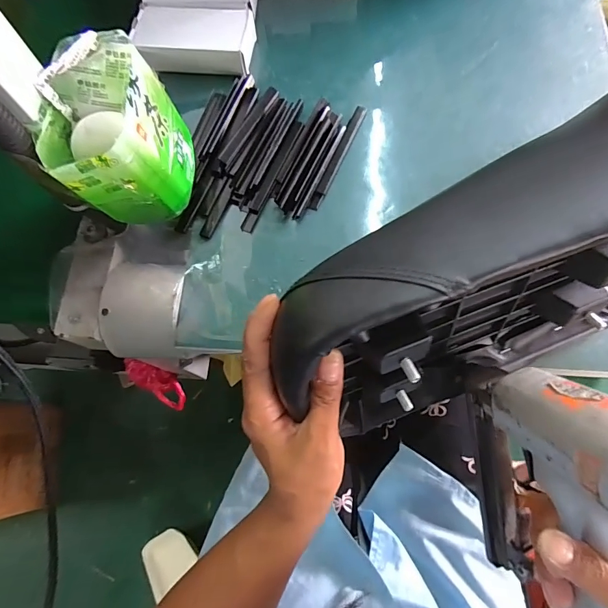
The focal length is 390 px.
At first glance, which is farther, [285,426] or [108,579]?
[108,579]

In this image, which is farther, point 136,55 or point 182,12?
point 182,12

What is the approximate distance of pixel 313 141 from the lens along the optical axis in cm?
38.8

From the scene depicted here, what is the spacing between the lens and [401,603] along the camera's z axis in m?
0.34

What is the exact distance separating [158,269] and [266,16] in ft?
1.23

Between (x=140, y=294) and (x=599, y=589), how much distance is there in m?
0.37

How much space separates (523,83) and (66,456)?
1235 mm

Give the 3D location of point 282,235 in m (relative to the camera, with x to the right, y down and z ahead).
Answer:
(-0.020, -0.066, 0.370)

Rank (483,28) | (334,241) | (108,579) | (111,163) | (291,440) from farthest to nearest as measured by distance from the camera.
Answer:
(108,579) > (483,28) > (334,241) > (111,163) > (291,440)

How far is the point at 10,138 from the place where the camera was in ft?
0.85

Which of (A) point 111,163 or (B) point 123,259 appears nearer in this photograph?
(A) point 111,163

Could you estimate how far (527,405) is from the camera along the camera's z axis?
215mm

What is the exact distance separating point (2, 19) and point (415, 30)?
0.41 m

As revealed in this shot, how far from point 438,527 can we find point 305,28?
0.62m

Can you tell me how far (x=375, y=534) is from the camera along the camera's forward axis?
1.346 ft

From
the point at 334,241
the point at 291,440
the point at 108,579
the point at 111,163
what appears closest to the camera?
the point at 291,440

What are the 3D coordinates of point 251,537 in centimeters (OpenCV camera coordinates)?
(-3.4, 15.1, 24.9)

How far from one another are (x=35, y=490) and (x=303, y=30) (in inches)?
43.98

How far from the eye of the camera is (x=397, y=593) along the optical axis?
14.25 inches

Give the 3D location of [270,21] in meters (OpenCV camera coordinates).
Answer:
(-0.044, -0.370, 0.504)

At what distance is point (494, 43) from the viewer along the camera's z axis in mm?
431

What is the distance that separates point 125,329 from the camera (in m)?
0.35

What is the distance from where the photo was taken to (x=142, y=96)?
273 mm
